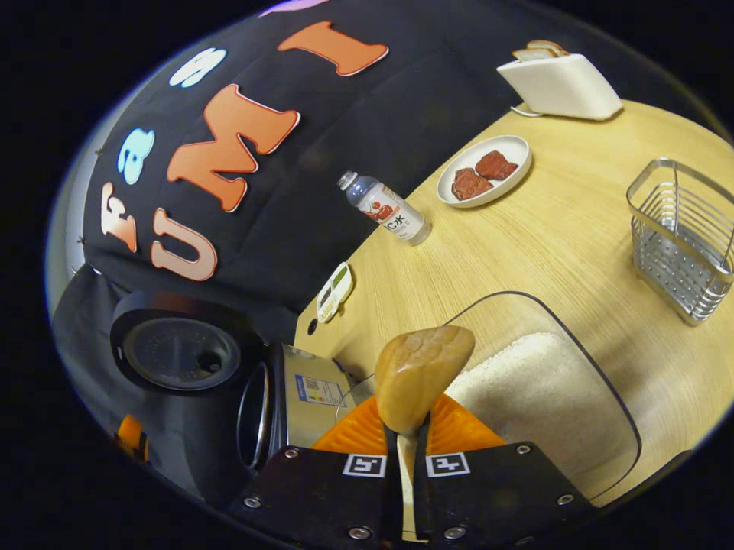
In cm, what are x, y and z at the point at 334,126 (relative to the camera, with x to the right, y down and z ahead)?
(-9.8, -41.9, 50.8)

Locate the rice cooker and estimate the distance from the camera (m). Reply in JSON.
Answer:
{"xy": [295, 393], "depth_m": 0.226}

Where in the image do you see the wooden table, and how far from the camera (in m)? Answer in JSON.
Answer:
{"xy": [562, 229], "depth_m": 0.208}

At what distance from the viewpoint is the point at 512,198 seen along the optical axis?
299 mm

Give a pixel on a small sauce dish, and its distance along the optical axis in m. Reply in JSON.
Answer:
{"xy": [334, 290], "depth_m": 0.658}

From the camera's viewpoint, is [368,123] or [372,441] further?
[368,123]

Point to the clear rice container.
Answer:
[545, 397]

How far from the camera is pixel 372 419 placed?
9.9 centimetres

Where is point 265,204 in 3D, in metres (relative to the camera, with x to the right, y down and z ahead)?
(-0.297, -0.227, 0.639)

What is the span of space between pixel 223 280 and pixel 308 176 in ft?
1.77

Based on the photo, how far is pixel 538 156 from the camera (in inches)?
11.20

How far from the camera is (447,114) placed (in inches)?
18.97

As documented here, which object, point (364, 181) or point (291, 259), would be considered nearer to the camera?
point (364, 181)

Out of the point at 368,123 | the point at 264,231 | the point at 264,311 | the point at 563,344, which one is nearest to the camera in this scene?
the point at 563,344

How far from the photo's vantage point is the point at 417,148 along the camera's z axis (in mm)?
556

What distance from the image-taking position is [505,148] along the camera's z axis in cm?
34.8

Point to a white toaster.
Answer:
(562, 82)

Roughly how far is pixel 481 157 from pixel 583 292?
1.223 feet

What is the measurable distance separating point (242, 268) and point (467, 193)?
74.2 centimetres

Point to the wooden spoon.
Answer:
[421, 374]

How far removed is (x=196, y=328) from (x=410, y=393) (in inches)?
11.96

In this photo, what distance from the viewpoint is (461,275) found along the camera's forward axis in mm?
317

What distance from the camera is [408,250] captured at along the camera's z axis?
47.1 cm
